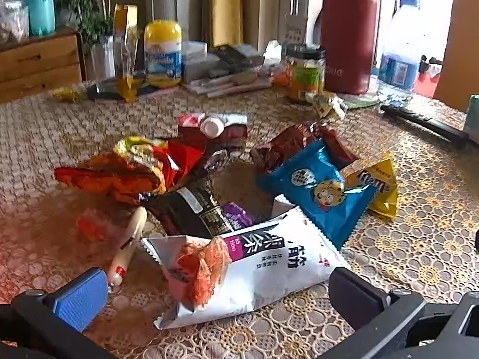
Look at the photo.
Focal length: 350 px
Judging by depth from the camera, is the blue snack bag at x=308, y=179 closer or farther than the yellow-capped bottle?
Closer
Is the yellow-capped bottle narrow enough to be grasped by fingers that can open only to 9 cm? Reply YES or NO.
YES
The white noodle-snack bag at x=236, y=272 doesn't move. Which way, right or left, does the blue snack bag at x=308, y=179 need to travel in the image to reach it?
Left
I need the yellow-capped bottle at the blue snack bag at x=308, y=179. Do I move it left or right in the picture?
Right
